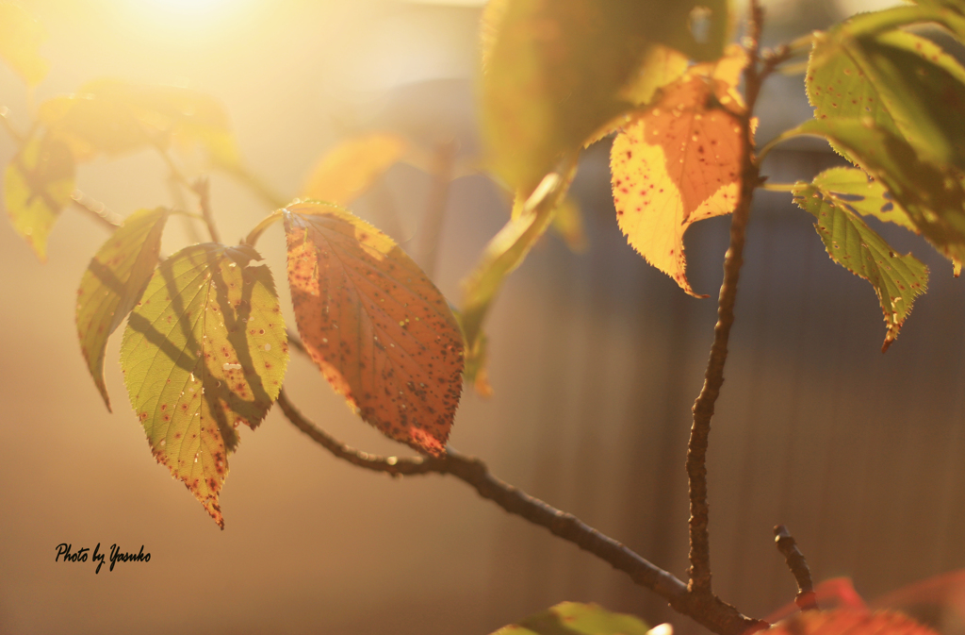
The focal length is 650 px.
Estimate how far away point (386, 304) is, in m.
0.19
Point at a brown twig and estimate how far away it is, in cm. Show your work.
Location: (796, 568)
Endpoints: (779, 525), (812, 609)
Apparent size = √((812 - 779)² + (609 - 525)²) = 90 px
Physical size ≈ 2.9 cm
Distance = focal length × physical size / apparent size = 650 × 2.9 / 90 = 20.9 cm
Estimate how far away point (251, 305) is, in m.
0.18
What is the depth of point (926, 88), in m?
0.15
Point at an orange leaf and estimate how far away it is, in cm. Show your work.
Location: (373, 325)
Endpoints: (302, 203), (445, 450)
Apparent size = √((445 - 302)² + (450 - 203)²) = 285 px
Physical size ≈ 8.1 cm
Distance = focal length × physical size / apparent size = 650 × 8.1 / 285 = 18.5 cm
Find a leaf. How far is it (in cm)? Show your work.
Location: (204, 360)
Endpoints: (190, 490), (217, 244)
Apparent size = √((217 - 190)² + (490 - 244)²) = 247 px
Physical size ≈ 6.9 cm
Distance = focal length × physical size / apparent size = 650 × 6.9 / 247 = 18.2 cm
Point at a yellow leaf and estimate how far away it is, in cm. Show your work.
Location: (676, 172)
Endpoints: (650, 263), (702, 77)
Apparent size = √((702 - 650)² + (263 - 77)²) = 193 px
Physical size ≈ 5.4 cm
Distance = focal length × physical size / apparent size = 650 × 5.4 / 193 = 18.2 cm
